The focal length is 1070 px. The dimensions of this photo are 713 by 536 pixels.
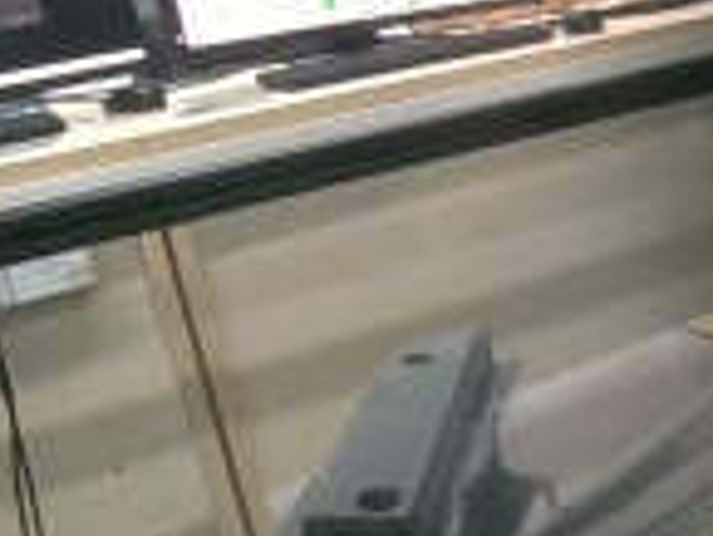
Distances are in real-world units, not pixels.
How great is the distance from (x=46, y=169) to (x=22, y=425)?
0.961 feet

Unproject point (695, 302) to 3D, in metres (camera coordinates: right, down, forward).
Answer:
(0.559, 0.055, 1.702)

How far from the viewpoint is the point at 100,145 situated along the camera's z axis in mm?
1312

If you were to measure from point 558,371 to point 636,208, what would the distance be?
0.279 m

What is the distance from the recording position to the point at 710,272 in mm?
1700

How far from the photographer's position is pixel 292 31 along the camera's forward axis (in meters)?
1.672

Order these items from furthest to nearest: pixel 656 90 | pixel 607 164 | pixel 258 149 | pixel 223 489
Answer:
pixel 607 164 → pixel 223 489 → pixel 656 90 → pixel 258 149

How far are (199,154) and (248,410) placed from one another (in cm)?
48.1

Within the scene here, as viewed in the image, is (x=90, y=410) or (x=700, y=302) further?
(x=700, y=302)

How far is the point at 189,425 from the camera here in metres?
1.399

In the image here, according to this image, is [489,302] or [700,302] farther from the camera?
[700,302]

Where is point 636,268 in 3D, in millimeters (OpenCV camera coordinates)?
(439, -2, 1637)

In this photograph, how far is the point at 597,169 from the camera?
1.569 m

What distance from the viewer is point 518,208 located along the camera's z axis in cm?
153.5

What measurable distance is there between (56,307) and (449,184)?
0.521 meters

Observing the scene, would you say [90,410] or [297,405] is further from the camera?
[297,405]

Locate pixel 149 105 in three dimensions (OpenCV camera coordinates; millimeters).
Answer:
(-260, -211, 1525)

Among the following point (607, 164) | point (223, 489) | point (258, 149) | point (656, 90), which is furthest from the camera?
point (607, 164)

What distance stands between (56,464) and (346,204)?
0.469 meters

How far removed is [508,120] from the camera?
3.509 feet

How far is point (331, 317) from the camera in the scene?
1460 mm

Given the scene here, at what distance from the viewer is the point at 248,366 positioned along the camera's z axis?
4.689 feet

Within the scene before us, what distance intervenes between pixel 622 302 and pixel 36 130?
0.851 meters
